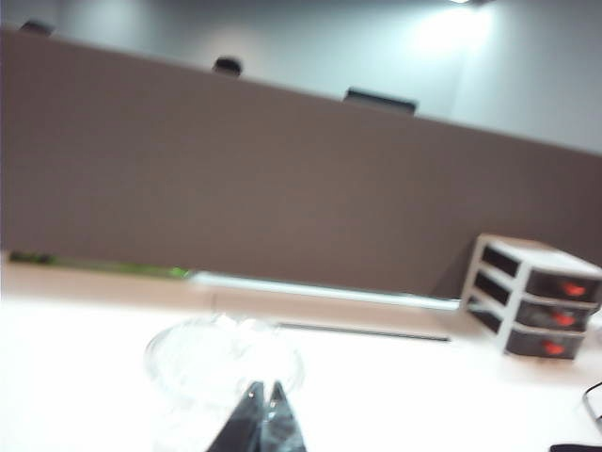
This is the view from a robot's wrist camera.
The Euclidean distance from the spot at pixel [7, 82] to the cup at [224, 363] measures 22 in.
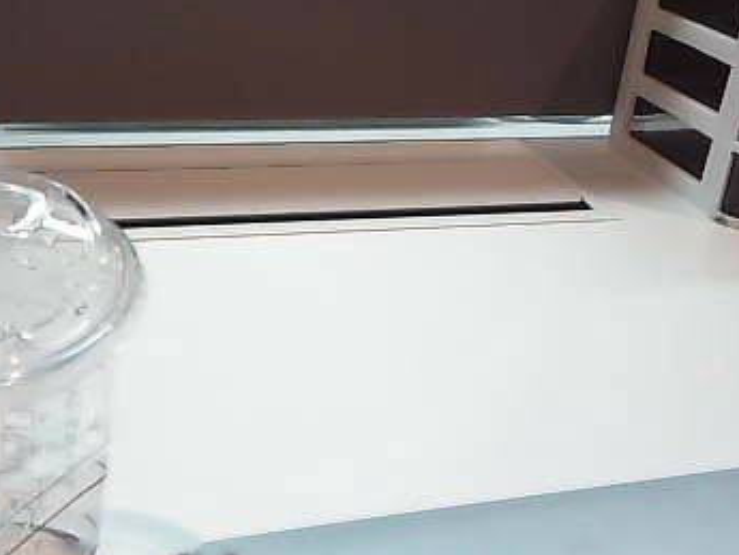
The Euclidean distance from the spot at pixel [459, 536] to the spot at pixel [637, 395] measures 6 in.
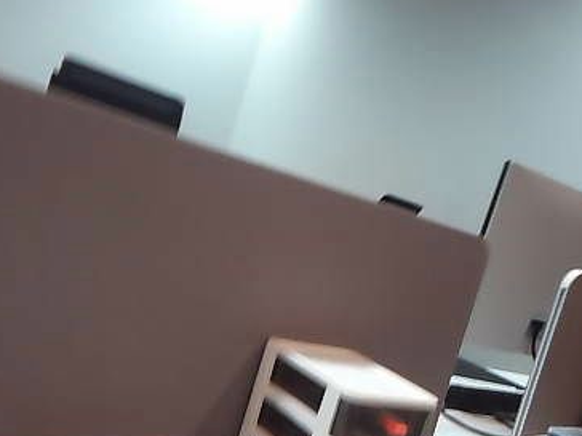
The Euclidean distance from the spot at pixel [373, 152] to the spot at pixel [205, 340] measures 127 in.
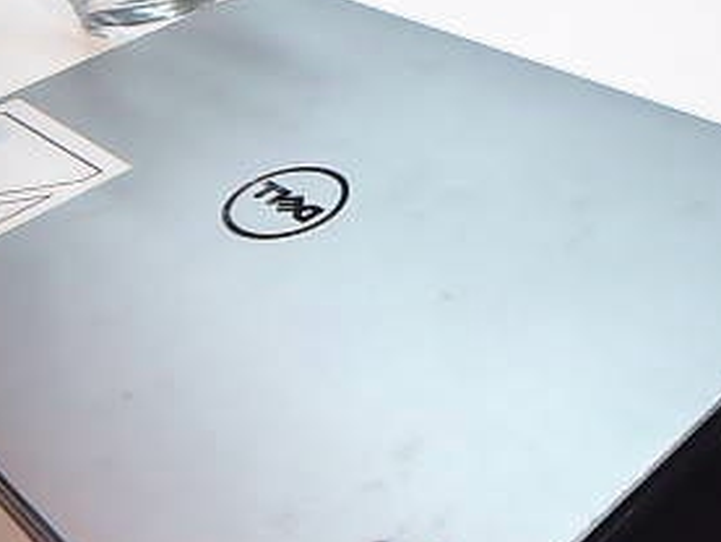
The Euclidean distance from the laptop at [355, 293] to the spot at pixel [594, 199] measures 3 in.
